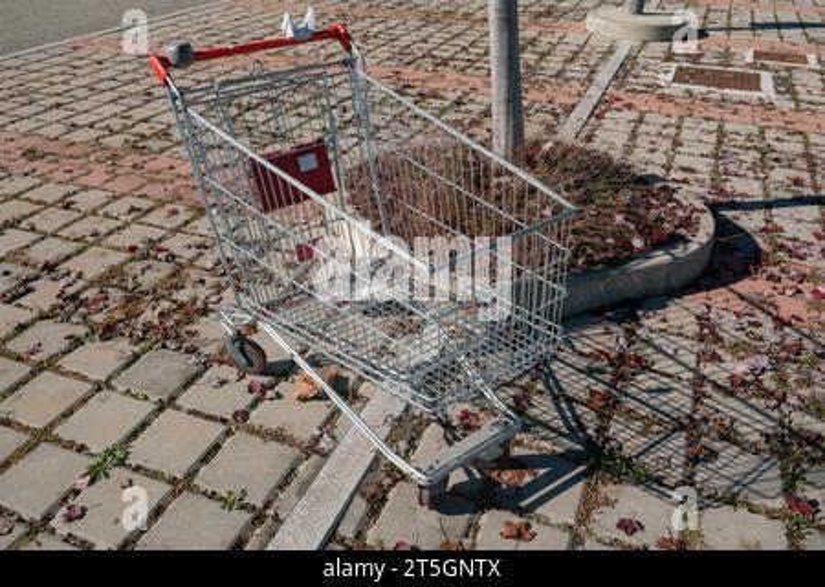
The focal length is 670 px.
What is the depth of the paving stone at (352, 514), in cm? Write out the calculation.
Edges: (362, 497), (339, 537)
Actual size ≈ 23.9 cm
Apparent size = sqrt((362 - 339)^2 + (537 - 497)^2) = 46 px
Distance = focal length * actual size / apparent size = 670 * 23.9 / 46 = 348.1 cm
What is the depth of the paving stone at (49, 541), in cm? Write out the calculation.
Edges: (19, 549), (79, 549)
Actual size ≈ 29.7 cm
Apparent size = 79 - 19 = 60 px
Distance = focal length * actual size / apparent size = 670 * 29.7 / 60 = 331.6 cm
